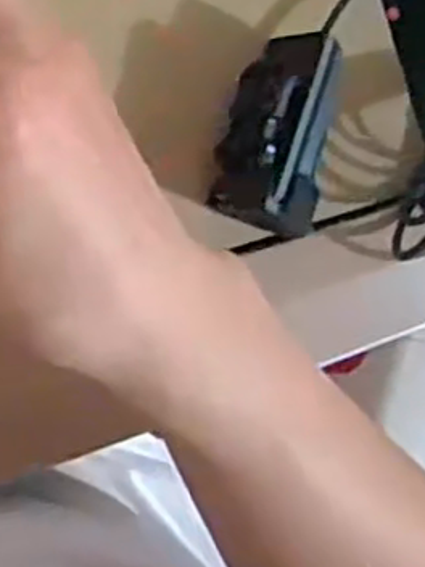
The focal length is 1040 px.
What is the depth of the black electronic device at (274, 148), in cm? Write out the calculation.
Opposite edges: (314, 31), (279, 238)
True size ≈ 8.1 cm
Size in the image = √((314 − 279)² + (238 − 31)²) = 210 px
Depth = focal length × true size / size in the image = 1040 × 8.1 / 210 = 40.1 cm
